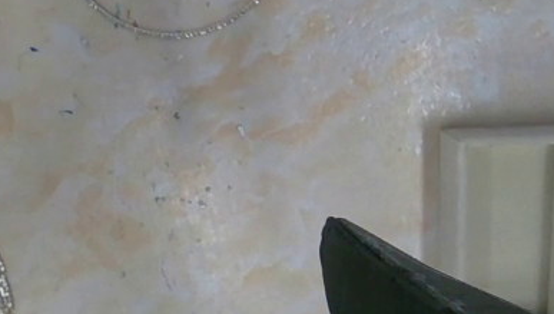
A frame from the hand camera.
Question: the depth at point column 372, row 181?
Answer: 29.1 centimetres

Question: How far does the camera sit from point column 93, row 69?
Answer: 28.3 centimetres

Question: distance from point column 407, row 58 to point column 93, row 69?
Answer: 14.1 centimetres

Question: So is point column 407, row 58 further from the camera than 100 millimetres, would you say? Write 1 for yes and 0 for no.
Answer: 1

